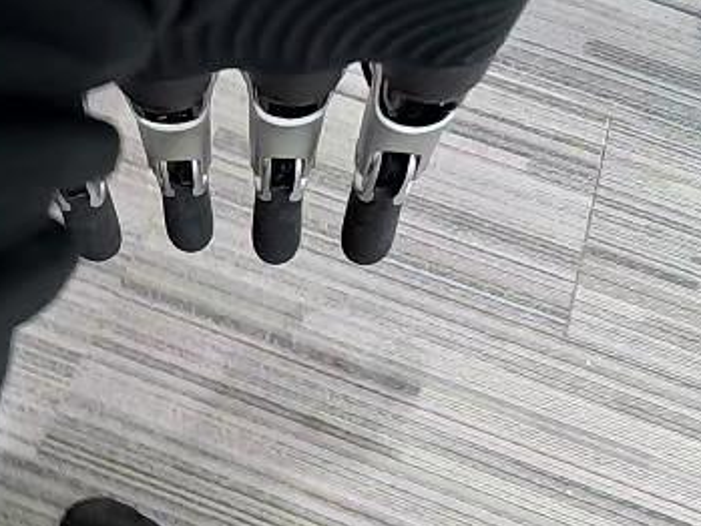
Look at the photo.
Operator: Does the surface at [517, 179] appear closer to the camera than the surface at [499, 362] in this picture?
Robot: No.
Operator: Measure the surface at [603, 474] to the surface at [517, 179], straight line. Answer in a sentence.
Robot: I get 317 millimeters.
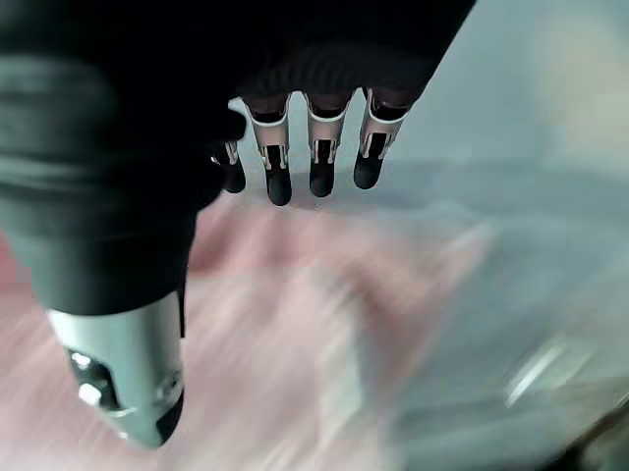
Operator: Measure the surface at [388, 118] to the surface at [290, 64], straight line. Answer in a sentence.
Robot: I get 76 millimeters.
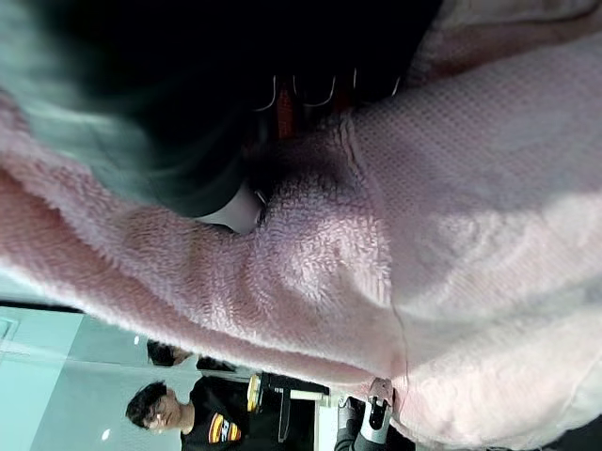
Operator: Measure the surface at [74, 78] to the surface at [138, 144], straight line. Answer in a sentence.
Robot: I get 14 millimeters.
